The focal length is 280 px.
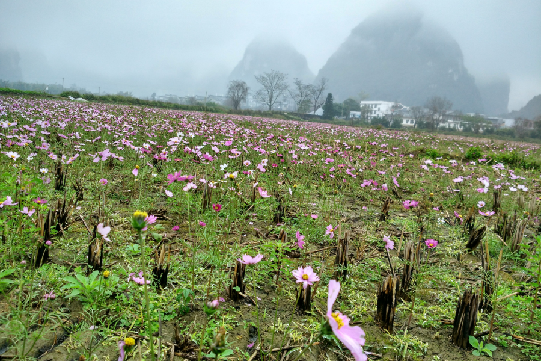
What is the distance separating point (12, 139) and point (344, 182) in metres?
4.23

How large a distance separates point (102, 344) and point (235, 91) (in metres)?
67.8

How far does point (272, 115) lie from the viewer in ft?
113

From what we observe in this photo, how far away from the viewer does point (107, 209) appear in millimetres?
2311

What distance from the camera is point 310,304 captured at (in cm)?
142

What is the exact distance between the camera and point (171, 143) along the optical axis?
339 cm

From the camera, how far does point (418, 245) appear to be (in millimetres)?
1804

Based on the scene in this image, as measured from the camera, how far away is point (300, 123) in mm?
16531

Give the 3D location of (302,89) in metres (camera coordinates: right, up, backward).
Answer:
(8.21, 23.24, -71.00)

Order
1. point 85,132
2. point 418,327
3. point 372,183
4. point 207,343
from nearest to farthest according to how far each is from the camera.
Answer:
point 207,343, point 418,327, point 372,183, point 85,132

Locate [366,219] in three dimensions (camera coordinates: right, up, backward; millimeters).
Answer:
(978, -395, -2838)

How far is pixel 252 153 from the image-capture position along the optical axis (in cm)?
423

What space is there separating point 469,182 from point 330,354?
4.26m

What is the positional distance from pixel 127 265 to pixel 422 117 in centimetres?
7168

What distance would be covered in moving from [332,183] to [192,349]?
9.19 feet

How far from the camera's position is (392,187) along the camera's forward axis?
145 inches

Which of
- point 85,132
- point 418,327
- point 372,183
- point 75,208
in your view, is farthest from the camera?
point 85,132

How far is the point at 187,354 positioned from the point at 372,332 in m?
0.85

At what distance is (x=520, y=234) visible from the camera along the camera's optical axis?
215 centimetres

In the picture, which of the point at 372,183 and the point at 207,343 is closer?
the point at 207,343

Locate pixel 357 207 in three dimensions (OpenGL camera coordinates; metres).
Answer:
(1.02, -0.31, -3.25)

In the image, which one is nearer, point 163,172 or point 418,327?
point 418,327
